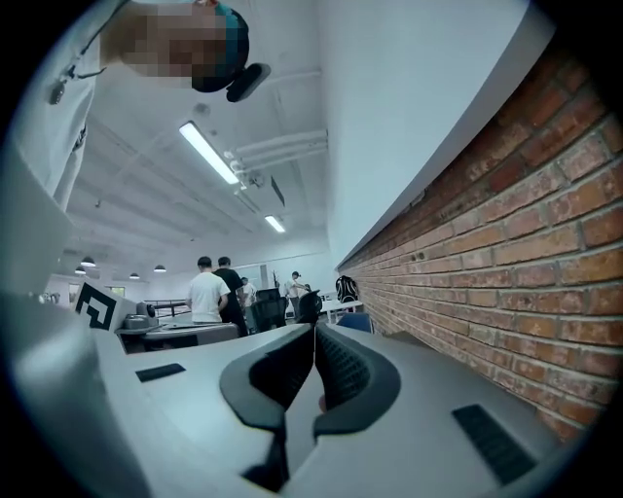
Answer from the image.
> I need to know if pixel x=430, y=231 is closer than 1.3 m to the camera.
Yes
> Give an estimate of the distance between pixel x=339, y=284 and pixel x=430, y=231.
1.92 m
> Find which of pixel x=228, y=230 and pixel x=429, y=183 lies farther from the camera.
Pixel x=228, y=230
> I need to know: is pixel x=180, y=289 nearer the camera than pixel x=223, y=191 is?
No
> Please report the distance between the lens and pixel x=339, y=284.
2.32 m
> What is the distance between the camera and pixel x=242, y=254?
4.68 m
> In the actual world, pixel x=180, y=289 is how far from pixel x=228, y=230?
2.62 m
